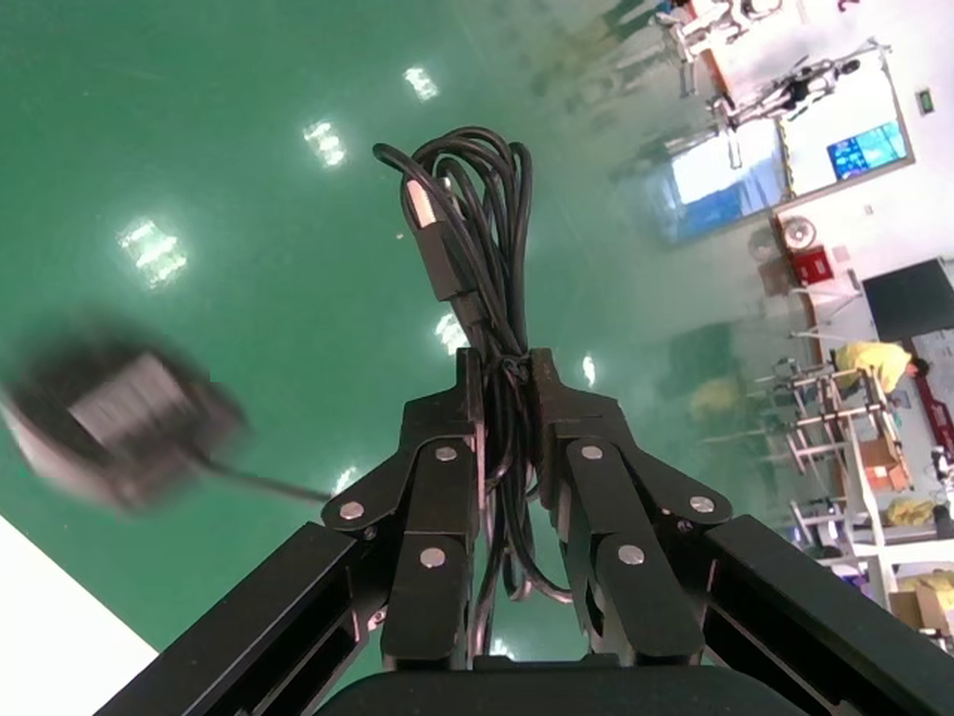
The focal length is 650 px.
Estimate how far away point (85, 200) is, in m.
0.519
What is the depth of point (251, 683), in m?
0.079
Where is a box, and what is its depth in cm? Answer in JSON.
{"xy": [884, 463], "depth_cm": 354.1}
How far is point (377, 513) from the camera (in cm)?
10.0
